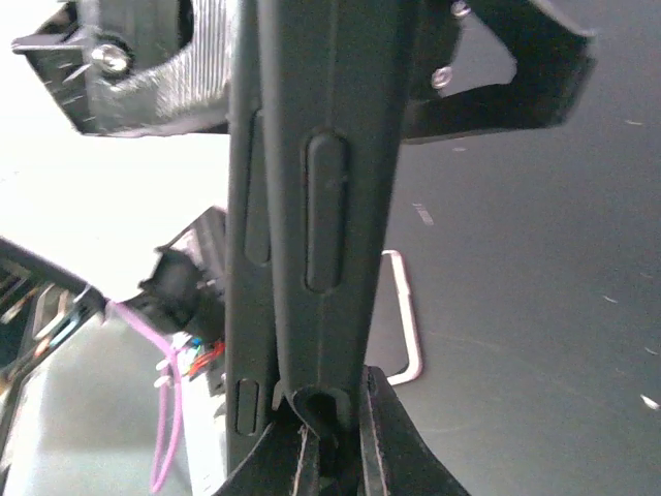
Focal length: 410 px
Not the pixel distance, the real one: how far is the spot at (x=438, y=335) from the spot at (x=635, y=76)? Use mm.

344

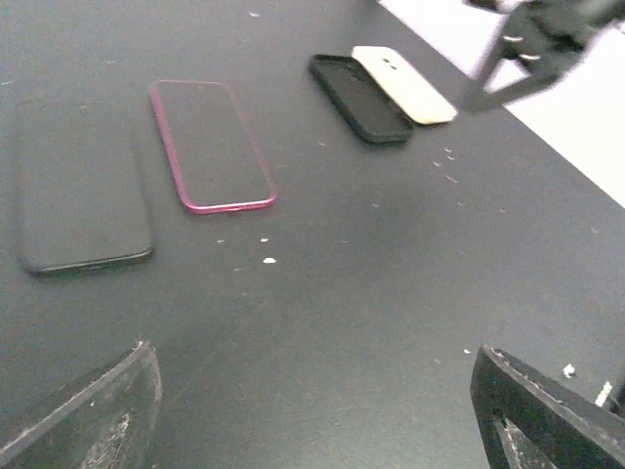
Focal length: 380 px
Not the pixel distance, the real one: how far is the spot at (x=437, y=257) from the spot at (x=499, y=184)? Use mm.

175

